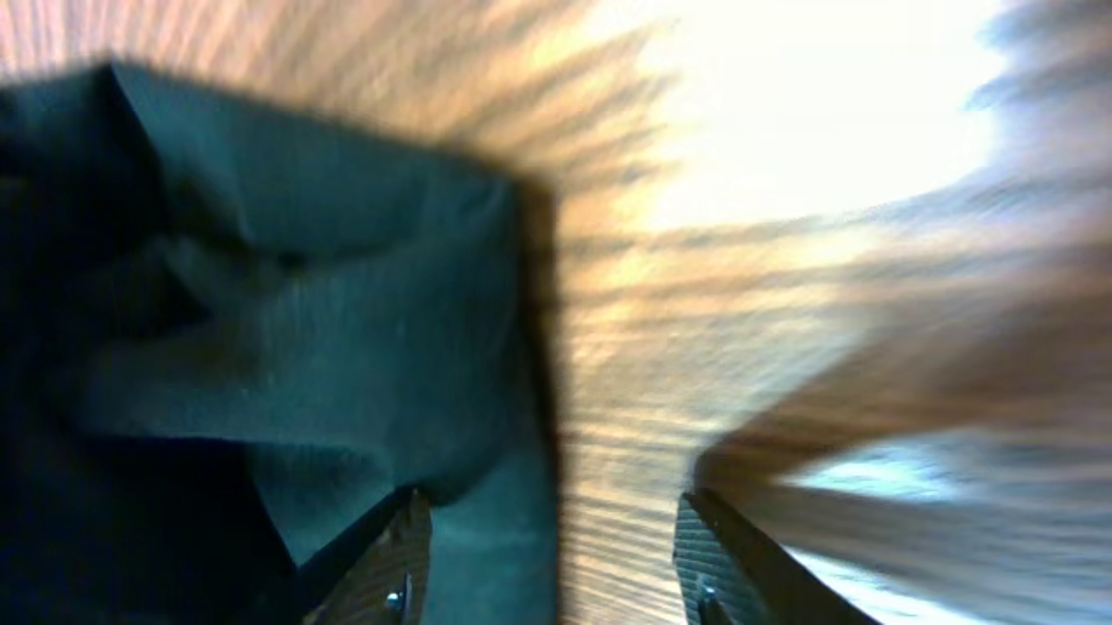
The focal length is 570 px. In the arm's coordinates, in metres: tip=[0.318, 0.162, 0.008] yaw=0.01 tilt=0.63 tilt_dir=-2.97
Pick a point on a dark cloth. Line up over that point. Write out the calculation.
Dark cloth: pixel (264, 358)
Spot straight below the gripper: (607, 453)
Gap right in the image: about -0.063 m
Gap up in the image: about 0.012 m
Image right, in the arm's axes = (cos(yaw), sin(yaw)) = (cos(0.01), sin(0.01)) = (1.000, 0.010)
Image up, in the arm's axes = (-sin(yaw), cos(yaw)) = (-0.010, 1.000)
Move = gap right * image right + gap up * image up = -0.063 * (1.000, 0.010) + 0.012 * (-0.010, 1.000) = (-0.063, 0.011) m
New position = tip + move = (0.318, 0.162) + (-0.063, 0.011) = (0.255, 0.173) m
Distance to move = sqrt((-0.063)^2 + 0.011^2) = 0.064 m
Lined up already (within 0.02 m)? 0.064 >= 0.02, so no
